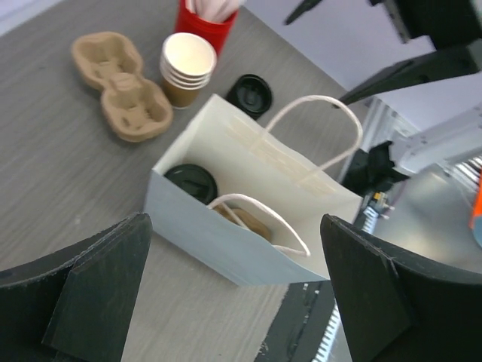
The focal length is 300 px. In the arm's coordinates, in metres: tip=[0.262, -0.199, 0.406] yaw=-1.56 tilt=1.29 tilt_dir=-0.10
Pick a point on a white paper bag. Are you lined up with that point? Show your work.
White paper bag: pixel (250, 164)
Going straight down, the gripper lands at: (157, 279)
Error right in the image ~ 0.090 m
Error up in the image ~ 0.137 m
Image right, in the arm's axes = (cos(yaw), sin(yaw)) = (cos(-1.56), sin(-1.56)) = (0.011, -1.000)
Image up, in the arm's axes = (-sin(yaw), cos(yaw)) = (1.000, 0.011)
Move = error right * image right + error up * image up = 0.090 * (0.011, -1.000) + 0.137 * (1.000, 0.011) = (0.138, -0.088) m
Goal = tip + move = (0.262, -0.199) + (0.138, -0.088) = (0.400, -0.287) m
Distance to move = sqrt(0.138**2 + (-0.088)**2) = 0.164 m
Lined up (within 0.02 m)? 0.164 >= 0.02, so no
